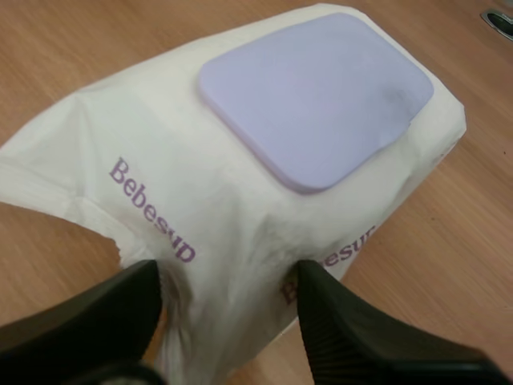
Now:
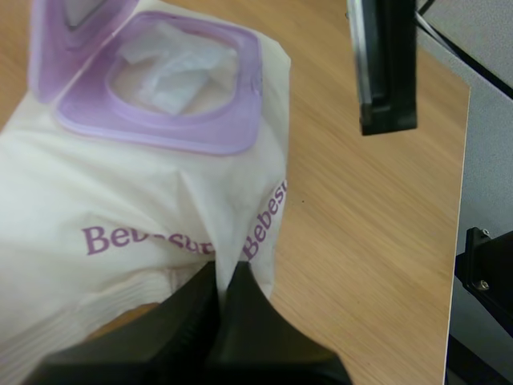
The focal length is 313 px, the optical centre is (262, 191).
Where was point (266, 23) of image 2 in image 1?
[396, 28]
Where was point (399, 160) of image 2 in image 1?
out of view
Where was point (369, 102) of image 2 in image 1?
moved
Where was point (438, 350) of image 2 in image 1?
out of view
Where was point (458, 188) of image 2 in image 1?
out of view
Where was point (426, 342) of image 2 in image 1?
out of view
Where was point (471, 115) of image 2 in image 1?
out of view
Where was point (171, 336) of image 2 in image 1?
on the gripper
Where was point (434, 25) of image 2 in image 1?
out of view
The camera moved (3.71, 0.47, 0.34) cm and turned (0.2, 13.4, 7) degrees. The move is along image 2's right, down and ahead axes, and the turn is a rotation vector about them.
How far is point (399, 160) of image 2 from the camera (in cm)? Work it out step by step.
Same point in image 1: out of view, so can't triangulate
Depth by eye ≈ 32.2 cm
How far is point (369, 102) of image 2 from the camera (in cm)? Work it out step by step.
Same point in image 1: it moved, so can't triangulate
Depth by eye ≈ 10.7 cm
